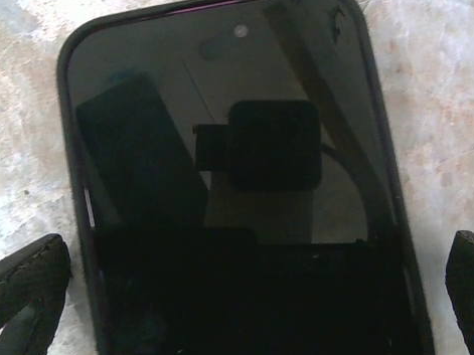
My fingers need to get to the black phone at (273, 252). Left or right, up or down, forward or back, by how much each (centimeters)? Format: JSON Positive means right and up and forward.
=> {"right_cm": 0.3, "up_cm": 0.3, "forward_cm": -0.2}
